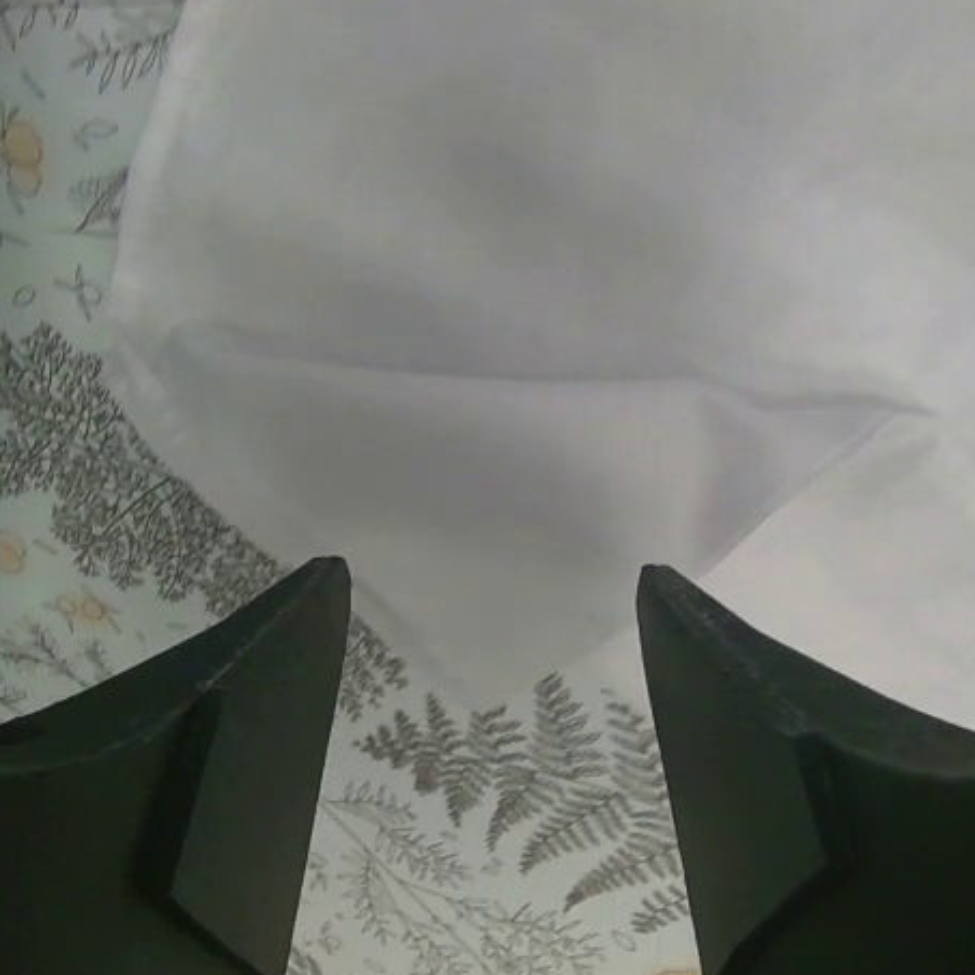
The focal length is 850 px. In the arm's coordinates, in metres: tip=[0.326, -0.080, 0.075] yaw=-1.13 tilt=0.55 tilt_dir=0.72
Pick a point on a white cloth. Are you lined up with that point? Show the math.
White cloth: pixel (775, 278)
Spot straight below the gripper: (534, 475)
Gap right in the image ≈ 0.050 m
Gap up in the image ≈ 0.047 m
Image right, in the arm's axes = (cos(yaw), sin(yaw)) = (cos(-1.13), sin(-1.13)) = (0.427, -0.904)
Image up, in the arm's axes = (-sin(yaw), cos(yaw)) = (0.904, 0.427)
Move = gap right · image right + gap up · image up = 0.050 · (0.427, -0.904) + 0.047 · (0.904, 0.427) = (0.064, -0.025) m
New position = tip + move = (0.326, -0.080) + (0.064, -0.025) = (0.390, -0.105) m
Distance to move = √(0.064² + (-0.025)²) = 0.069 m
Lined up (within 0.02 m)? 0.069 ≥ 0.02, so no
